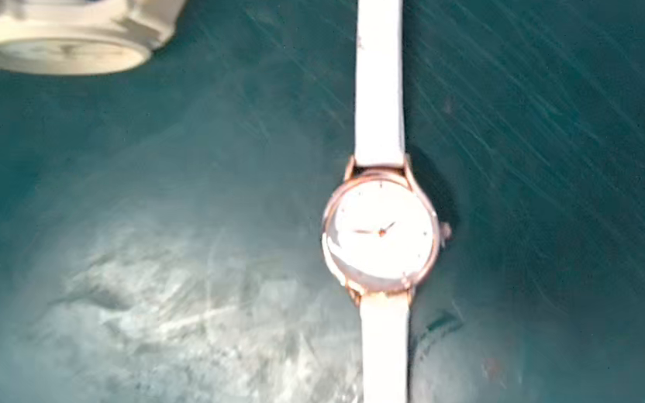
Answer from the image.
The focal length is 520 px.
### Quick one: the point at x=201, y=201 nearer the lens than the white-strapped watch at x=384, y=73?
no

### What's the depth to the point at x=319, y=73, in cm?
13.9 cm

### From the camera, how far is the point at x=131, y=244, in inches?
6.1 in

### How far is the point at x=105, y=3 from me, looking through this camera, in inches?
4.7 in

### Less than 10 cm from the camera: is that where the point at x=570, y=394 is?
no

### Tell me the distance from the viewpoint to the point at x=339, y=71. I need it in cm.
13.7 cm

